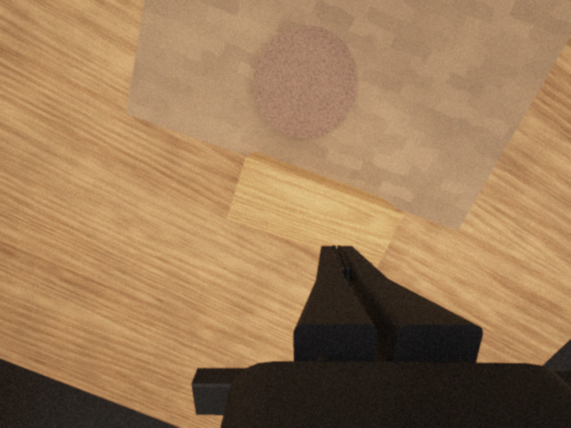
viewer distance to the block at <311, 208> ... 248 millimetres.
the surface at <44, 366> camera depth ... 390 millimetres.
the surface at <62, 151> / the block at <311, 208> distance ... 277 millimetres.
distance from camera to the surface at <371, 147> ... 293 millimetres.
